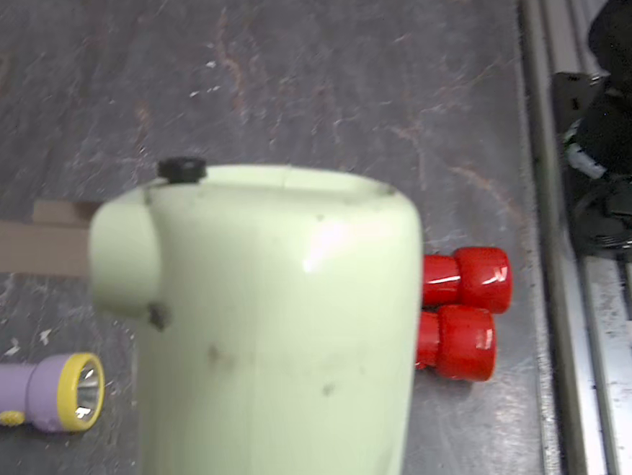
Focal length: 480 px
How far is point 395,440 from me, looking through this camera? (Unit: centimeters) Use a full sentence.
Measured from the camera, point 395,440 is 6.4 centimeters away.

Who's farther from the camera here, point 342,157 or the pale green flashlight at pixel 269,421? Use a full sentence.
Given point 342,157 and the pale green flashlight at pixel 269,421, the farther one from the lens is point 342,157.

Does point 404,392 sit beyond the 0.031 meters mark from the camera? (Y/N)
Y

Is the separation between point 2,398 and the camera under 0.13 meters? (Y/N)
N

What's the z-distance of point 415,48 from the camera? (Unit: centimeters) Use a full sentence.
Point 415,48 sits 54.3 centimeters from the camera.

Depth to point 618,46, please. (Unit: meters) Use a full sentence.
The range from the camera to point 618,46 is 0.352 meters.

